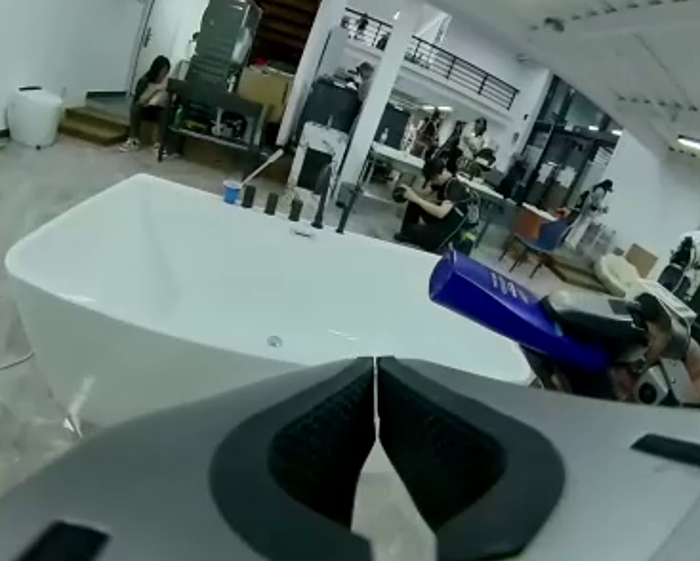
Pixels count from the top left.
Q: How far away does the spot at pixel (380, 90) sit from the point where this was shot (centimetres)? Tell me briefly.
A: The spot at pixel (380, 90) lies at roughly 260.1 centimetres from the camera.
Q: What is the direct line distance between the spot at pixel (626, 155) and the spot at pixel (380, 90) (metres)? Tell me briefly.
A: From the spot at pixel (626, 155) to the spot at pixel (380, 90) it is 5.242 metres.
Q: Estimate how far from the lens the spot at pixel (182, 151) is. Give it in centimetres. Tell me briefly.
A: Relative to the camera, the spot at pixel (182, 151) sits at a depth of 279.1 centimetres.
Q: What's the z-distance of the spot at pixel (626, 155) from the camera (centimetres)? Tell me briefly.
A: The camera sees the spot at pixel (626, 155) at a depth of 383.5 centimetres.
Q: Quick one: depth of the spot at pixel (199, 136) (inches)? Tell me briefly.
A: Relative to the camera, the spot at pixel (199, 136) sits at a depth of 99.2 inches.
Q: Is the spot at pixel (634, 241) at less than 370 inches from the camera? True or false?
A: True.
